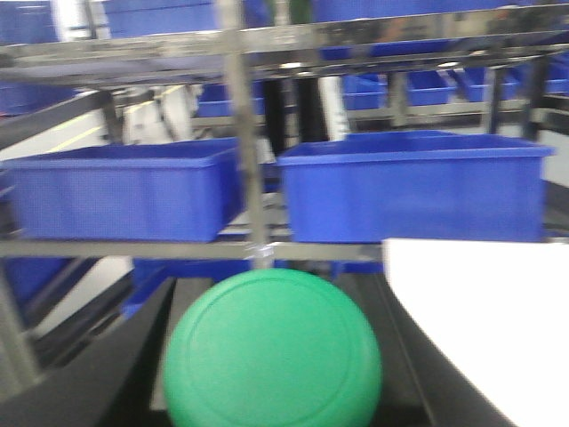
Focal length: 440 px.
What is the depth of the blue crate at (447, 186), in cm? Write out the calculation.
True size ≈ 43.7 cm
Edges: (285, 188), (542, 186)
Size in the image = √((542 − 285)² + (188 − 186)²) = 257 px
Distance from the camera = focal length × true size ÷ size in the image = 440 × 43.7 ÷ 257 = 74.8 cm
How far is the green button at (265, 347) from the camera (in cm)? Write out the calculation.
True size ≈ 3.9 cm
Edges: (169, 347), (377, 347)
Size in the image = 377 − 169 = 208 px
Distance from the camera = focal length × true size ÷ size in the image = 440 × 3.9 ÷ 208 = 8.2 cm
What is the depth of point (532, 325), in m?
0.522
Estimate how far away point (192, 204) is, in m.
0.841
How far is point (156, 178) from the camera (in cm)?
83.7
